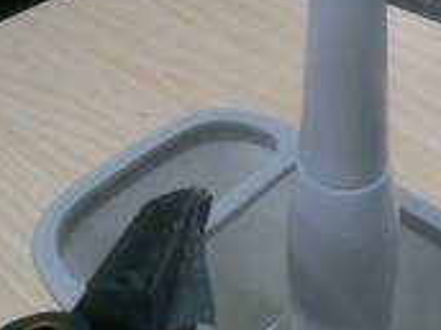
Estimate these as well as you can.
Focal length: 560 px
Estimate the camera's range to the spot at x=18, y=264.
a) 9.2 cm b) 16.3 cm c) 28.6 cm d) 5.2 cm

c

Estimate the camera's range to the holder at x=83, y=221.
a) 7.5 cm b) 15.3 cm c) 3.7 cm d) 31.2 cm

b

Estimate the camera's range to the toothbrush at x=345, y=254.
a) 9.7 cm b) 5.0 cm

a

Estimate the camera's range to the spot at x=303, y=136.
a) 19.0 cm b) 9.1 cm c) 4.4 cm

b

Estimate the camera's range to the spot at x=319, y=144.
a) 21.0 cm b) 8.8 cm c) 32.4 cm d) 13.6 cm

b

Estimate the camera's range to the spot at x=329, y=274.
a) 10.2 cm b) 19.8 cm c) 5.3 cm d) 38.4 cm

a

